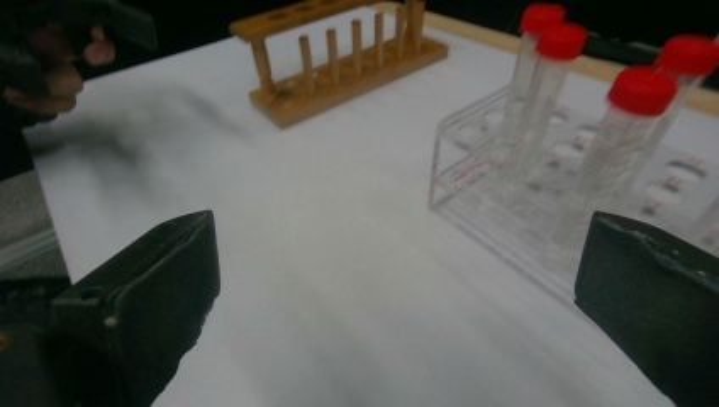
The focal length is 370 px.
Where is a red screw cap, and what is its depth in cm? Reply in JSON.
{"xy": [643, 90], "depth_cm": 13.7}
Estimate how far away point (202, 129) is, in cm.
37.0
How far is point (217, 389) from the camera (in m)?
0.189
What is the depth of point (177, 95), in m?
0.426
